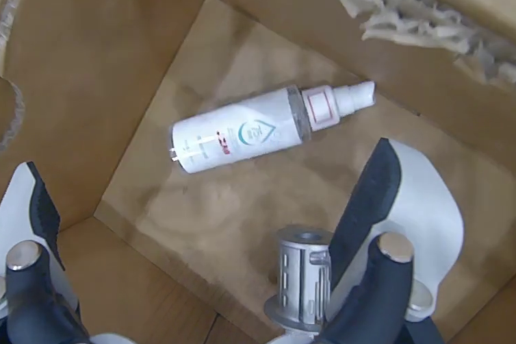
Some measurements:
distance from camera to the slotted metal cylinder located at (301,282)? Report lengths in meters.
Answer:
~0.21m
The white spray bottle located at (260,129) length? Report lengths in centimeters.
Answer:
~14cm
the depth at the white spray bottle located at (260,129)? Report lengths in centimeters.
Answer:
~21cm
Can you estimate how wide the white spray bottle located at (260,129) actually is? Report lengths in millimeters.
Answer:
~38mm
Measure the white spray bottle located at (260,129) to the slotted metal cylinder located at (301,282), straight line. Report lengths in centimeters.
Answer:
~10cm
